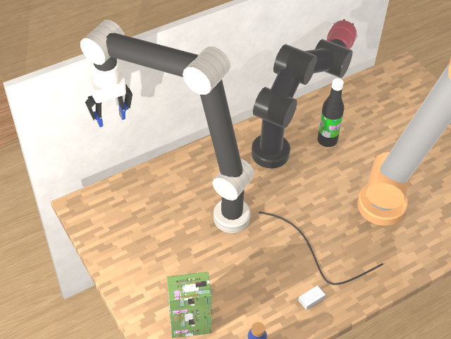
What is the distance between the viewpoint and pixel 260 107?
2054 mm

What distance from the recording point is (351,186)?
85.08 inches

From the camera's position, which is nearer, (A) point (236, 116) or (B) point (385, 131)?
(B) point (385, 131)

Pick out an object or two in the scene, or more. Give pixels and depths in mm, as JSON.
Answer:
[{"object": "bottle", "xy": [331, 116], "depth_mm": 2154}]

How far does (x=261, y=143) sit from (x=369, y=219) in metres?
0.36

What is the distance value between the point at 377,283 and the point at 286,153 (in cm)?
45.4

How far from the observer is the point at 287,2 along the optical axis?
227.2cm

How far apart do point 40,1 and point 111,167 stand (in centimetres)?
172.8

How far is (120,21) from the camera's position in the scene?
145.92 inches

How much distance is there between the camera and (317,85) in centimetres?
264.4

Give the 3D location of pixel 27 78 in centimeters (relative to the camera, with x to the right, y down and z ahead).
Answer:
(-50.0, -22.9, 196.1)

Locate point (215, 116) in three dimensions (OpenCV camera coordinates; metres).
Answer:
(-0.022, -0.122, 1.776)

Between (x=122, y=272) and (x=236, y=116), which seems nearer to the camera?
(x=122, y=272)

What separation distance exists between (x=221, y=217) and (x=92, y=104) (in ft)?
1.45

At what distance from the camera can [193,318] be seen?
1.80m

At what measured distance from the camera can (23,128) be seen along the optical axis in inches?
81.45

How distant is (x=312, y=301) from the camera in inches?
74.95

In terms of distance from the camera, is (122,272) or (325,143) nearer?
(122,272)
